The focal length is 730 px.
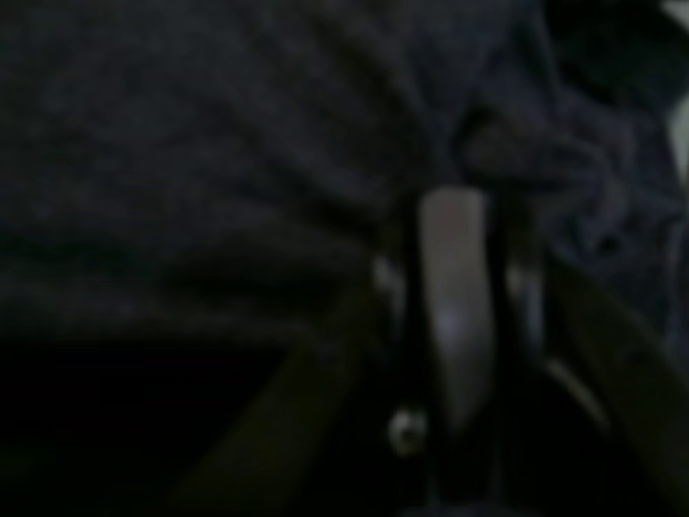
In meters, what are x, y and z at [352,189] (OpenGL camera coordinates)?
(0.002, 0.014, -0.150)

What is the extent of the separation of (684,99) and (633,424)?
10.8 centimetres

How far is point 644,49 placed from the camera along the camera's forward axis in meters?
0.145

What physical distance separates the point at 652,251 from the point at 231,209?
3.34 inches

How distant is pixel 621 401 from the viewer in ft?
0.234

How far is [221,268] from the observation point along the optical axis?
0.498 feet

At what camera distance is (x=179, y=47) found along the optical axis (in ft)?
0.542

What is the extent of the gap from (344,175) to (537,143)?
1.54 inches

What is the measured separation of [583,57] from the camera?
0.479 ft

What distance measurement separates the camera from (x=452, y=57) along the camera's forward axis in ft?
0.480

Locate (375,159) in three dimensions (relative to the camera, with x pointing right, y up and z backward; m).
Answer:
(0.007, 0.020, -0.150)

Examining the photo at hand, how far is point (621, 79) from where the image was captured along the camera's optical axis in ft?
0.472

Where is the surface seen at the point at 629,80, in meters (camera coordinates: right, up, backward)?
(0.058, 0.037, -0.144)

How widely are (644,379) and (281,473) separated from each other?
3.9 centimetres

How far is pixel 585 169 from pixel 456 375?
0.199 ft

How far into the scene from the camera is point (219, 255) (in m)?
0.153

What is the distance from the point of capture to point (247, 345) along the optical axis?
0.148 meters
